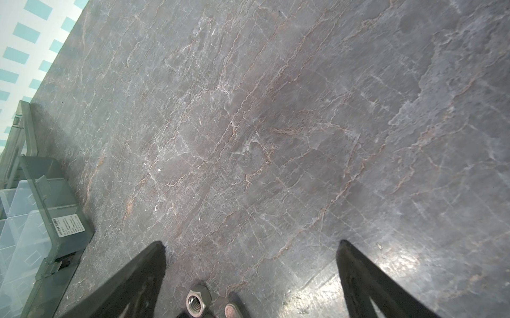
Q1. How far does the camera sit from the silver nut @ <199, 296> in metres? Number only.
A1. 0.185

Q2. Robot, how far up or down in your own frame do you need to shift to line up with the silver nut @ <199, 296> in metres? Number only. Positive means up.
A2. -0.121

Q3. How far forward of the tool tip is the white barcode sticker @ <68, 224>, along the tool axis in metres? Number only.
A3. 0.136

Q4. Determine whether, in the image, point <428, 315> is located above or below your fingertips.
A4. below

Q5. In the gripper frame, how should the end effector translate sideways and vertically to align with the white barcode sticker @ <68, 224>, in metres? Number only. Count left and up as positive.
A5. [0.273, -0.125]

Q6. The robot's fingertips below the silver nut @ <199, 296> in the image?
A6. no

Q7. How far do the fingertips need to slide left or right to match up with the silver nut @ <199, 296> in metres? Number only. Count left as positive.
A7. 0.051

